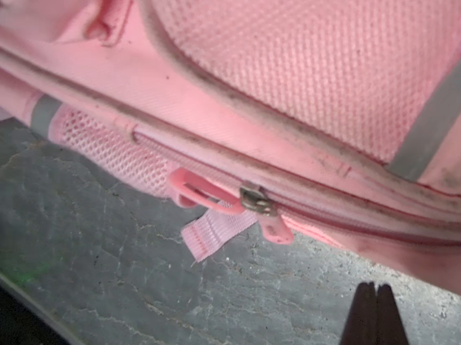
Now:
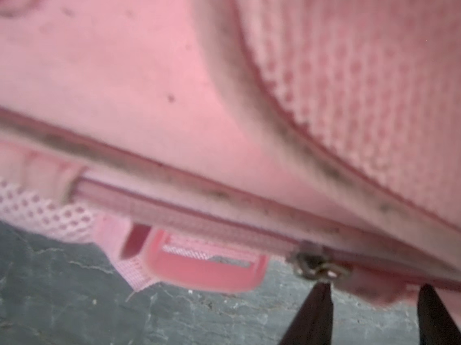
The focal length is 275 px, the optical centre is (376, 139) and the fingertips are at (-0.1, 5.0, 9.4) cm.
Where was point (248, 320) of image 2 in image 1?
[266, 285]
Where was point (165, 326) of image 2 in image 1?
[211, 287]
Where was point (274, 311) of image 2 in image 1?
[284, 277]
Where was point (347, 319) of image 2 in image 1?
[340, 287]
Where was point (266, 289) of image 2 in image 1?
[278, 257]
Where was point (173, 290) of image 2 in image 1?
[216, 257]
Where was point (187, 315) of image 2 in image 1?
[225, 278]
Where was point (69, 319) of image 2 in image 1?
[155, 280]
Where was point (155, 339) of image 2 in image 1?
[204, 299]
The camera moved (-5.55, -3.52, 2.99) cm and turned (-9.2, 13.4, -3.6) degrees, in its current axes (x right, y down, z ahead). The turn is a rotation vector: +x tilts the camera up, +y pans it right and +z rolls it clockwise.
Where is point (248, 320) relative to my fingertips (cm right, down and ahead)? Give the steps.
In image 1: (266, 285)
Lens distortion: small
Without the rotation = (266, 285) rotated by (9.2, -13.4, 3.6) degrees = (185, 238)
Disparity in y = 238 - 320 = -82 px
Pixels from centre = 238 - 139 = 99 px
Depth = (focal length · move down - pixels from centre · move ahead) / disparity = (275 · (-3.52) - 99 · 2.99) / (-82) = (-968 - 296.01) / (-82) = -1264.01 / (-82) = 15.4 cm
Right of the camera ≈ -7.2 cm
Down from the camera ≈ 9.5 cm
Offset = (right, down, depth) - fingertips = (-7.2, 9.5, 15.4) - (-0.1, 5.0, 9.4) = (-7.1, 4.5, 6.0) cm
If I closed now, would that point be between the fingertips? no
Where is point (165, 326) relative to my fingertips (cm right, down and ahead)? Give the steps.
In image 1: (211, 287)
Lens distortion: small
Without the rotation = (211, 287) rotated by (9.2, -13.4, 3.6) degrees = (116, 242)
Disparity in y = 242 - 326 = -84 px
Pixels from centre = 242 - 139 = 103 px
Depth = (focal length · move down - pixels from centre · move ahead) / disparity = (275 · (-3.52) - 103 · 2.99) / (-84) = (-968 - 307.97) / (-84) = -1275.97 / (-84) = 15.2 cm
Right of the camera ≈ -11.7 cm
Down from the camera ≈ 9.7 cm
Offset = (right, down, depth) - fingertips = (-11.7, 9.7, 15.2) - (-0.1, 5.0, 9.4) = (-11.6, 4.7, 5.8) cm
If I closed now, would that point be between the fingertips? no
